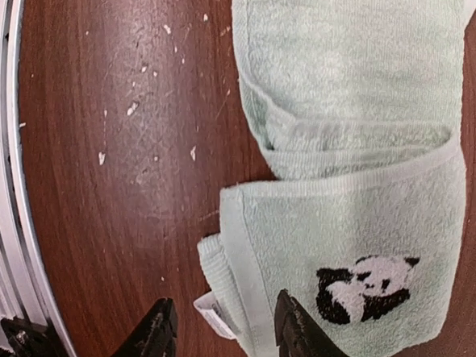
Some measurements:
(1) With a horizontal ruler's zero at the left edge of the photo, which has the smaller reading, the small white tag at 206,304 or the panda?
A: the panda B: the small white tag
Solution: B: the small white tag
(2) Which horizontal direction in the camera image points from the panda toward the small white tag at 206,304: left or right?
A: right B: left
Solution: B: left
